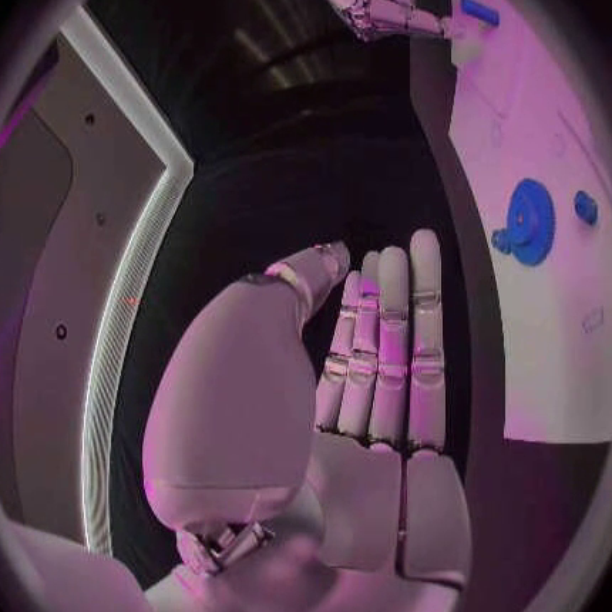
[request] I need to know which of the spot at (151, 273) and the spot at (170, 306) is farther from the camera.
[reply] spot at (151, 273)
[request] Distance from the spot at (151, 273) to the spot at (225, 162)? Use cm.
[reply] 74.4
[request] Say which is nearer to the lens: the spot at (171, 222) or the spot at (276, 178).
[reply] spot at (276, 178)
[request] So which is further, the spot at (225, 162) or the spot at (137, 346)?
[reply] spot at (225, 162)
[request] What's the length of the vector from the spot at (170, 306) to the spot at (276, 178)? Use cm.
[reply] 72.9
[request] How much distance lies between the spot at (175, 150) and the spot at (137, 346), point to point? Use cm.
[reply] 114.1
[request] The spot at (175, 150) is how far from the camera? Use cm.
[reply] 107.1
